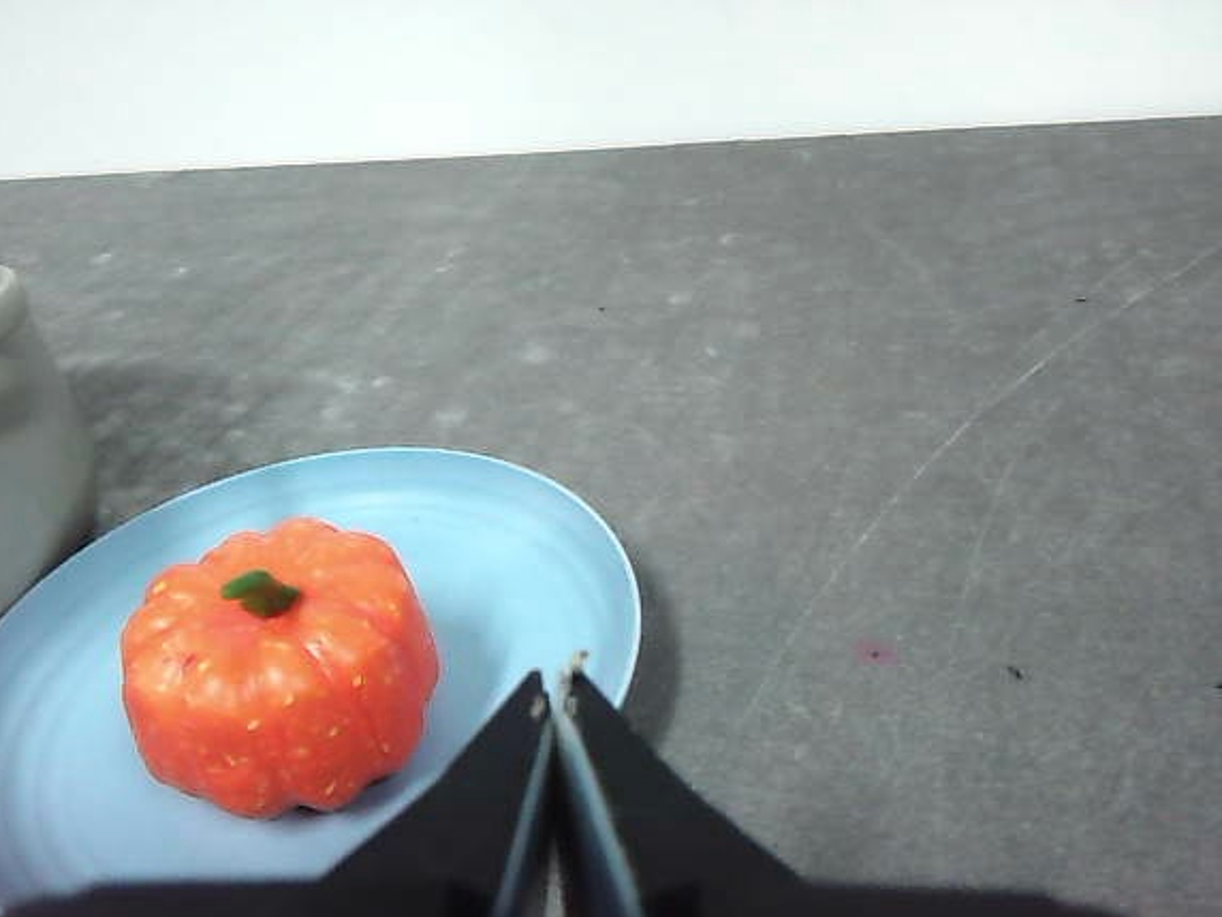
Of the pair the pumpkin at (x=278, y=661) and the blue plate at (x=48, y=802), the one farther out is the blue plate.
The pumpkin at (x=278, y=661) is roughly 7.4 centimeters across.
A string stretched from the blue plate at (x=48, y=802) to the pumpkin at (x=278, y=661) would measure 9.6 centimeters.
